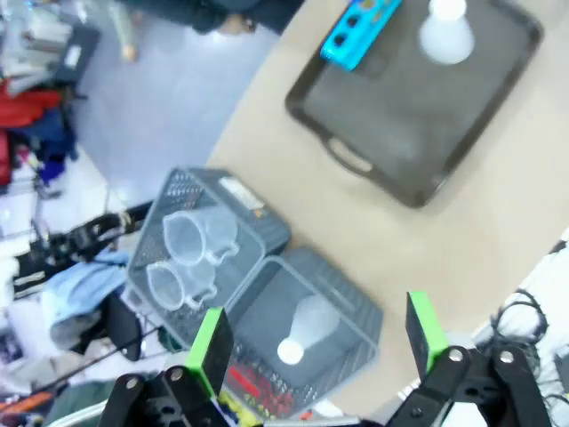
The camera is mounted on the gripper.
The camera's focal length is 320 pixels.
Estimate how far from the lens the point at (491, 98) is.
15.8 in.
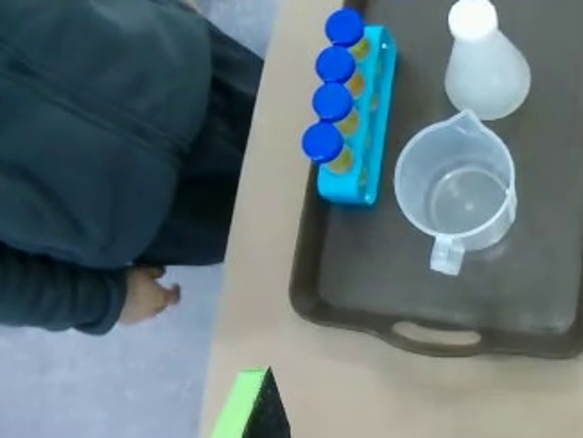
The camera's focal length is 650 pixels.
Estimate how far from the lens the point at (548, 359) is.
21.6 in.
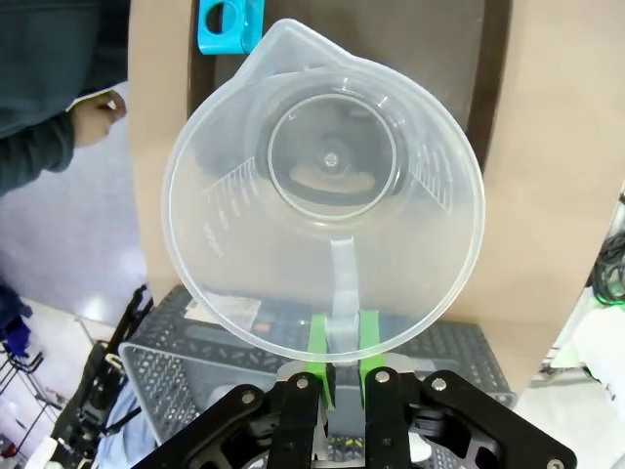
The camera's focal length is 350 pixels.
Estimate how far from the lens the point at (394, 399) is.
3.6 in.
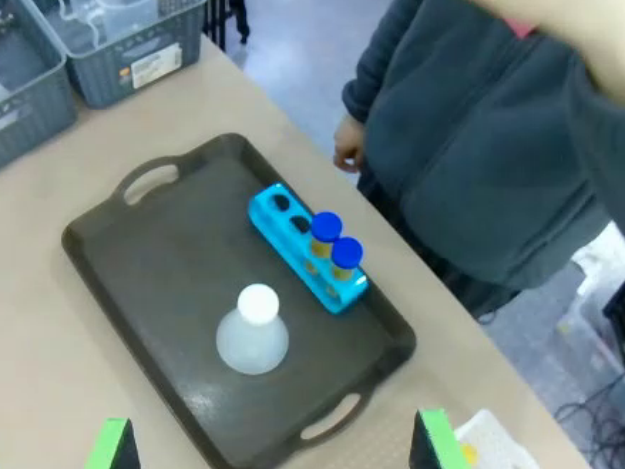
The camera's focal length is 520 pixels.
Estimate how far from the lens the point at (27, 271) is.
23.6 in.
